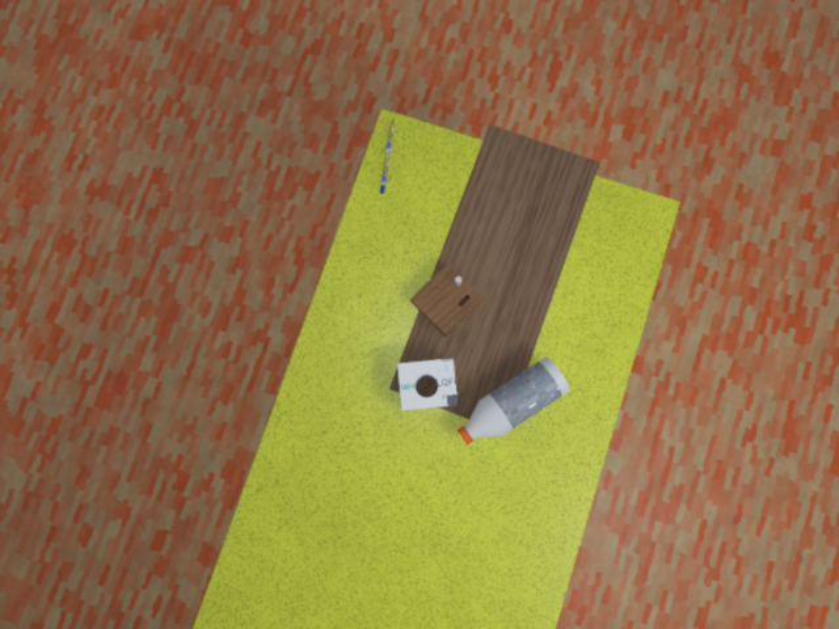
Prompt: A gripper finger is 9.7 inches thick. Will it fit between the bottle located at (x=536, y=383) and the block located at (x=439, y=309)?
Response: No

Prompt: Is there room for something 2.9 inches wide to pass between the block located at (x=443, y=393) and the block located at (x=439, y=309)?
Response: No

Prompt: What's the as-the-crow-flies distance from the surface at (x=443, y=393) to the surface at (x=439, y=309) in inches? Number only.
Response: 5.7

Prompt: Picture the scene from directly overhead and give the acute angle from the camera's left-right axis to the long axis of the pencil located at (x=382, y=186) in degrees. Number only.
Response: 82

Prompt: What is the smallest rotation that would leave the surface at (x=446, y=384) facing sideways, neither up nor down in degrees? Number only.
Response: 90

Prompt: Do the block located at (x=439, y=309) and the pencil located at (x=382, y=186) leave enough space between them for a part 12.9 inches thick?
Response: No

